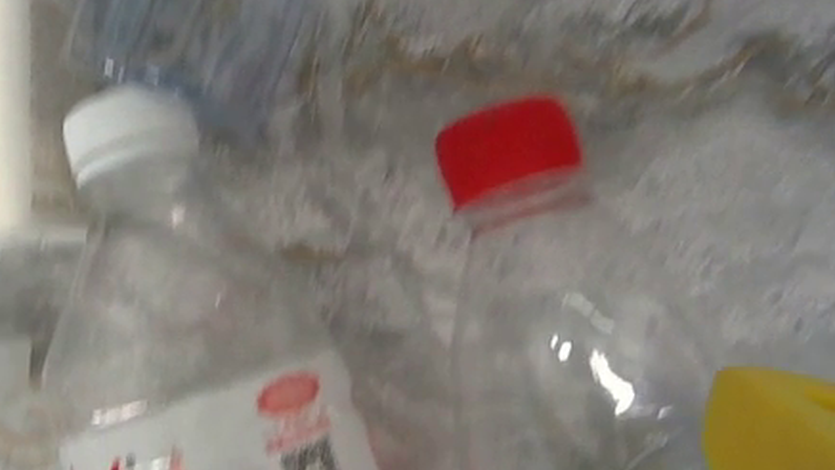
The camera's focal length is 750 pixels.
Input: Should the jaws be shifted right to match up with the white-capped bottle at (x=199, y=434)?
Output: Nope.
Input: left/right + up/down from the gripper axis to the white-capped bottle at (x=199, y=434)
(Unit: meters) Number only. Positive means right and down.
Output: [-0.026, 0.042]
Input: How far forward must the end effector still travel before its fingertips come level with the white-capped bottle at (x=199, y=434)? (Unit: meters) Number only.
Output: 0.034
